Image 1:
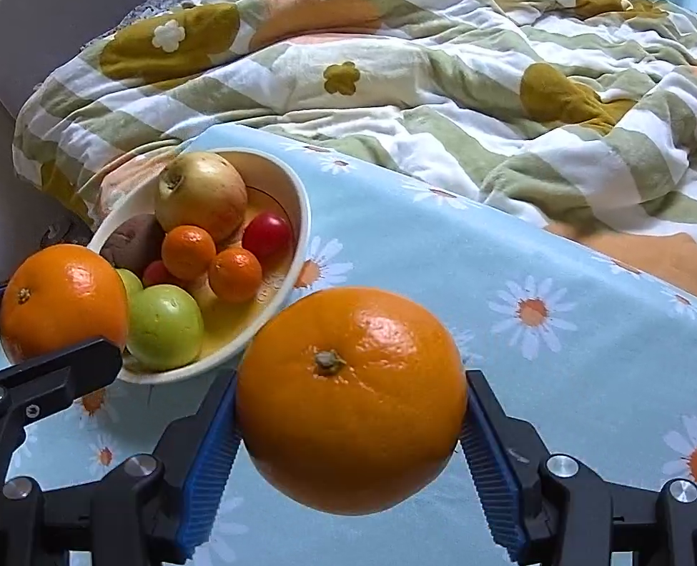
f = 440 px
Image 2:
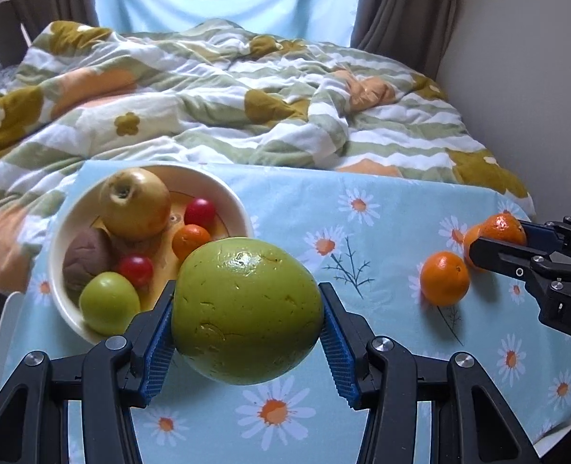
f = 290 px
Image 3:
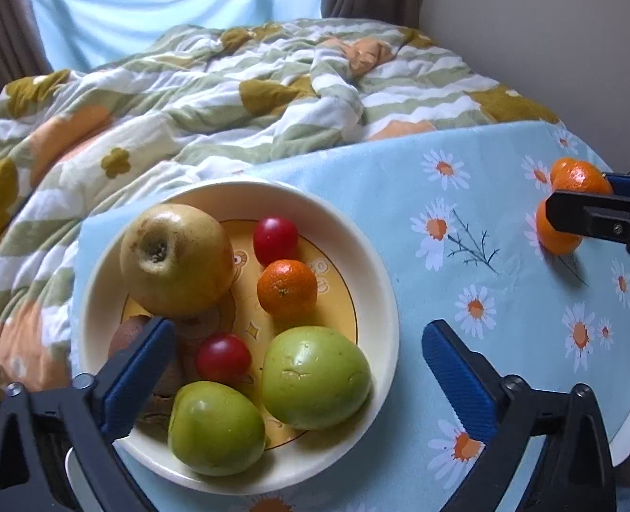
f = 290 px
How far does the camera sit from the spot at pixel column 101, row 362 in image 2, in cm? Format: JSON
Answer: {"result_cm": 6}
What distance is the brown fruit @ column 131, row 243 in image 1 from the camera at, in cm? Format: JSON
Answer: {"result_cm": 31}
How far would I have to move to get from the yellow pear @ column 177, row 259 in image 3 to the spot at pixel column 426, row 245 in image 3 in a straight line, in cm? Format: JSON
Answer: {"result_cm": 18}
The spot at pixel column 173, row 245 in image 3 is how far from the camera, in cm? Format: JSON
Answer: {"result_cm": 14}
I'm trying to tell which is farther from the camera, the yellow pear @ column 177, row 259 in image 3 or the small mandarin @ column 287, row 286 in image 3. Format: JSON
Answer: {"result": "small mandarin"}
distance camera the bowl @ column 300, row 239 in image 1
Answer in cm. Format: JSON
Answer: {"result_cm": 28}
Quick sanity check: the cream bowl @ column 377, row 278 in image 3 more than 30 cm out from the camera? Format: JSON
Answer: {"result": false}
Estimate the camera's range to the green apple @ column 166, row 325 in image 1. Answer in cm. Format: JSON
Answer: {"result_cm": 24}
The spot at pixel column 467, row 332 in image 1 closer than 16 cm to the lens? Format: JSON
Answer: {"result": false}
